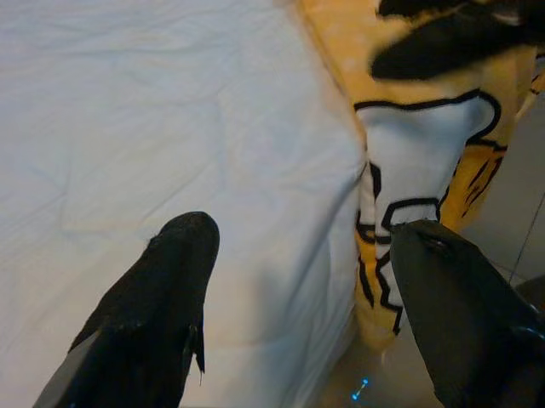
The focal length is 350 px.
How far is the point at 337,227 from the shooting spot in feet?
0.837

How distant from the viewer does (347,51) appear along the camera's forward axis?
26.2cm

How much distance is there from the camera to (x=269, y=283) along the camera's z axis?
0.224 meters

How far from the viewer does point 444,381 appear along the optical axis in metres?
0.070

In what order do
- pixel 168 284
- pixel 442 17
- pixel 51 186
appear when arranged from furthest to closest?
pixel 51 186 > pixel 442 17 > pixel 168 284

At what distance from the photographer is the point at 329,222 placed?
9.85 inches

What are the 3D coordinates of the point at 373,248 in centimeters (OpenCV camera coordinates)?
(7.4, 3.4, 26.1)

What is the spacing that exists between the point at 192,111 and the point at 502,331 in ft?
0.885

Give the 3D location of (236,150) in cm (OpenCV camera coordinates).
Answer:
(-2.9, -4.1, 26.6)

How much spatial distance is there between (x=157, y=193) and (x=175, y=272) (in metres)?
0.197

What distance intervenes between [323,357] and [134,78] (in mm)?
287

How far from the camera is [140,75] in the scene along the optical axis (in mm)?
312

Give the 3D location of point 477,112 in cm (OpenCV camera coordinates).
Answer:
(16.1, -7.3, 27.5)

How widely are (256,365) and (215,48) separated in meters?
0.268

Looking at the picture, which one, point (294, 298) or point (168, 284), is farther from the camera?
point (294, 298)

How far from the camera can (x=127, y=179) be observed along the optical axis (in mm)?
263

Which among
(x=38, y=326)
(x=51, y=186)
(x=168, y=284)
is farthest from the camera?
(x=51, y=186)

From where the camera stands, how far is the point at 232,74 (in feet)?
0.986

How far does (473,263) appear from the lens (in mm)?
72

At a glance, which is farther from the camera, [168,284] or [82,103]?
[82,103]

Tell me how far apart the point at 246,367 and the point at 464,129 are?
22.3 centimetres

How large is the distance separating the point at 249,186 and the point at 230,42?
15.3 cm
